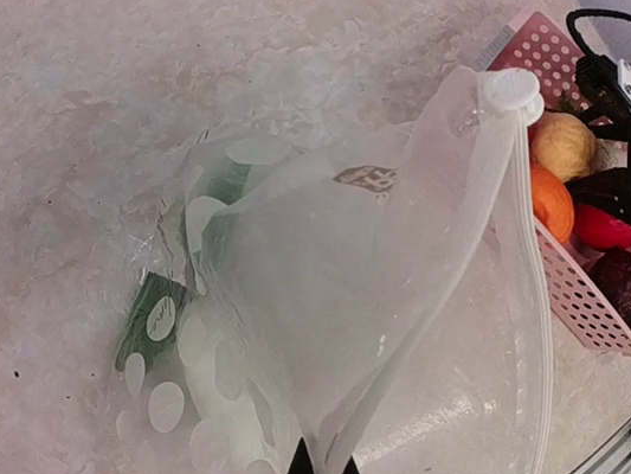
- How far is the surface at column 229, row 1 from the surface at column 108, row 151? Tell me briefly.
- Best guess: 18.4 cm.
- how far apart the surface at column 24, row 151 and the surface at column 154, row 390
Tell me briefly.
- My estimate is 22.9 cm.
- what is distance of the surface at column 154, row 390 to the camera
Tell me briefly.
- The depth is 27.9 cm.
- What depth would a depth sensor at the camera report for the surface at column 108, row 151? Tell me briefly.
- I'd estimate 30.8 cm.
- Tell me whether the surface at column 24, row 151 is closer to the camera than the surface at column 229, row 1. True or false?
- true
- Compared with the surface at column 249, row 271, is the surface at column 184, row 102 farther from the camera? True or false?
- true
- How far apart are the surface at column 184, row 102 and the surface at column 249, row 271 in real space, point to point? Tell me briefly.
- 15.7 cm or so.
